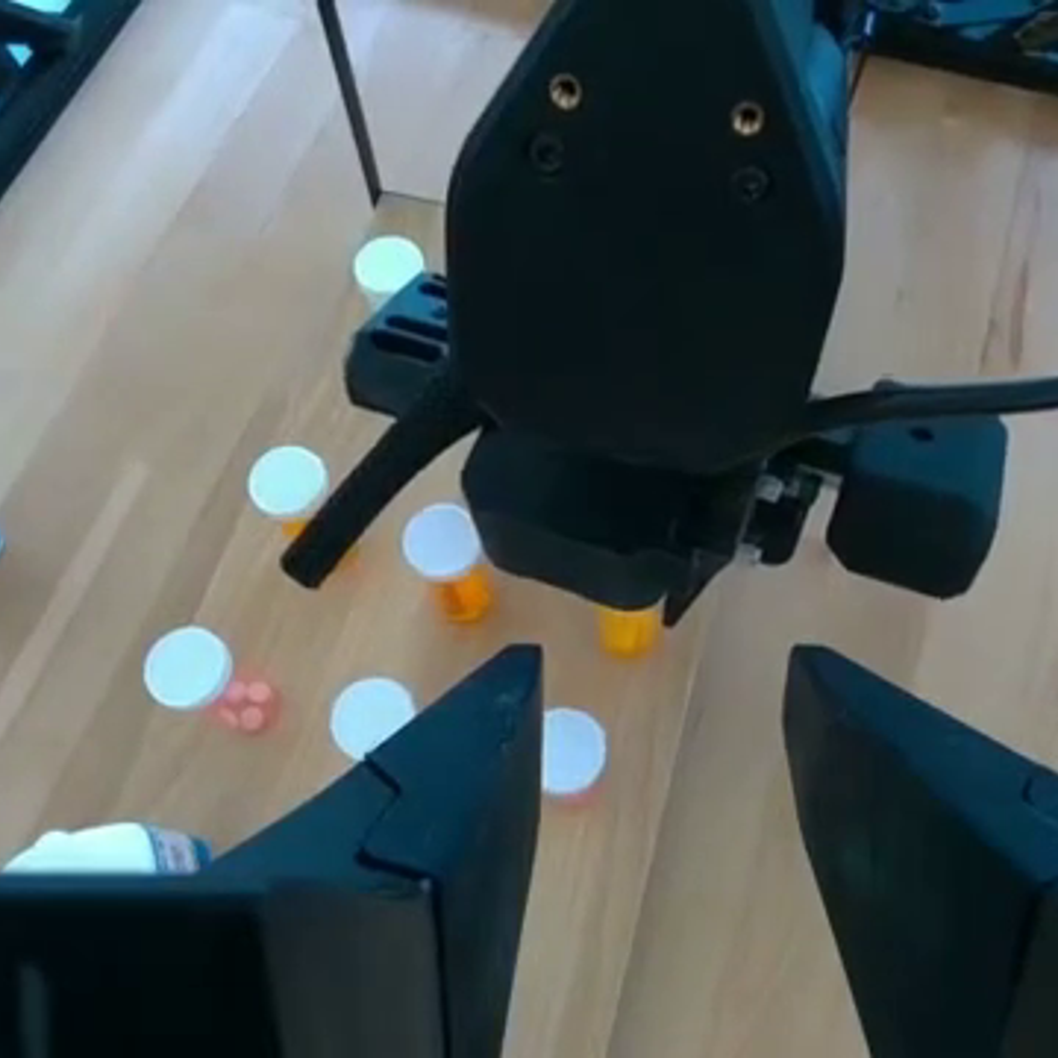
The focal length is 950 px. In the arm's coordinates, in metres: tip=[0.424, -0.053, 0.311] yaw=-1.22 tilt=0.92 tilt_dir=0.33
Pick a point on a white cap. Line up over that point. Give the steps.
White cap: pixel (189, 659)
Going straight down, the gripper lands at: (578, 997)
Error right in the image ≈ -0.131 m
Error up in the image ≈ 0.091 m
Image right, in the arm's axes = (cos(yaw), sin(yaw)) = (cos(-1.22), sin(-1.22)) = (0.344, -0.939)
Image up, in the arm's axes = (-sin(yaw), cos(yaw)) = (0.939, 0.344)
Move = error right × image right + error up × image up = -0.131 × (0.344, -0.939) + 0.091 × (0.939, 0.344) = (0.040, 0.154) m
Goal = tip + move = (0.424, -0.053) + (0.040, 0.154) = (0.464, 0.101) m
Length of the move = √(0.040² + 0.154²) = 0.159 m
Lined up before moving (within 0.02 m)? 0.159 ≥ 0.02, so no
